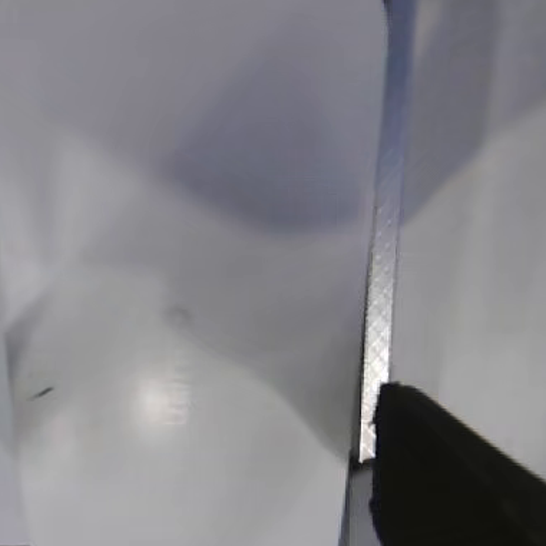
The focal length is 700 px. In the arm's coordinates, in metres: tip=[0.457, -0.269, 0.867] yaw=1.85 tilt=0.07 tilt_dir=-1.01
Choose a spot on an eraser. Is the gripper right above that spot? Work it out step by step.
Eraser: pixel (175, 252)
Spot straight below the gripper: (175, 380)
Error right in the image ~ -0.001 m
Error up in the image ~ 0.026 m
Image right, in the arm's axes = (cos(yaw), sin(yaw)) = (cos(1.85), sin(1.85)) = (-0.276, 0.961)
Image up, in the arm's axes = (-sin(yaw), cos(yaw)) = (-0.961, -0.276)
Move = error right * image right + error up * image up = -0.001 * (-0.276, 0.961) + 0.026 * (-0.961, -0.276) = (-0.025, -0.008) m
Goal = tip + move = (0.457, -0.269) + (-0.025, -0.008) = (0.432, -0.277) m
Distance to move = sqrt((-0.025)**2 + (-0.008)**2) = 0.026 m
Lined up (within 0.02 m)? 0.026 >= 0.02, so no
